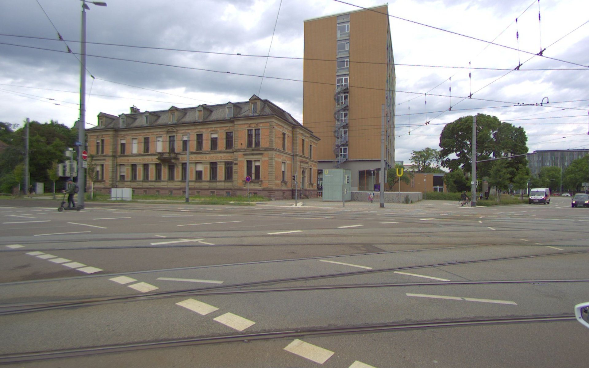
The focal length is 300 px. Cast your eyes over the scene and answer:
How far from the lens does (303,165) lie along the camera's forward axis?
1949 inches

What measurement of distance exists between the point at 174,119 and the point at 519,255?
47.6 m

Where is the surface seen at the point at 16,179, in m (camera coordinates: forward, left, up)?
(51.05, 47.37, 1.16)

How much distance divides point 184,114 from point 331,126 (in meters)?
30.9

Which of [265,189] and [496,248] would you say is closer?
[496,248]

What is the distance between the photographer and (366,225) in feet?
39.9

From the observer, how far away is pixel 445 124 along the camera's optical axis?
3124 inches

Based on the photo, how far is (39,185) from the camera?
53.6 metres

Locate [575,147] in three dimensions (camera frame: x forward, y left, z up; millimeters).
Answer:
(31364, -28929, 3871)

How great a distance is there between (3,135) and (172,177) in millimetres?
64200

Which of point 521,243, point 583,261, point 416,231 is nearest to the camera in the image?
point 583,261

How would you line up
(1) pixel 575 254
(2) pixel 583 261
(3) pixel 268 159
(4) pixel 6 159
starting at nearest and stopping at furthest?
(2) pixel 583 261, (1) pixel 575 254, (3) pixel 268 159, (4) pixel 6 159

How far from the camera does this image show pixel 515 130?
67690 millimetres

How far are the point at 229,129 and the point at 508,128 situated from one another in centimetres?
6055

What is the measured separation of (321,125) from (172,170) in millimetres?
32011

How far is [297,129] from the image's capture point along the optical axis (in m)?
46.7

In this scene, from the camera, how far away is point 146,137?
49.0 meters

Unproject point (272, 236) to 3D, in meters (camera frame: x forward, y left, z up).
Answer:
(9.27, 0.75, -1.47)

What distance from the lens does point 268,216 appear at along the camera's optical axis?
47.0 feet

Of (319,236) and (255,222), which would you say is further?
(255,222)

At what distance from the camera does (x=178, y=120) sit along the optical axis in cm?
4548

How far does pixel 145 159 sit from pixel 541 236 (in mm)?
50490

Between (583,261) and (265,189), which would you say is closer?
(583,261)
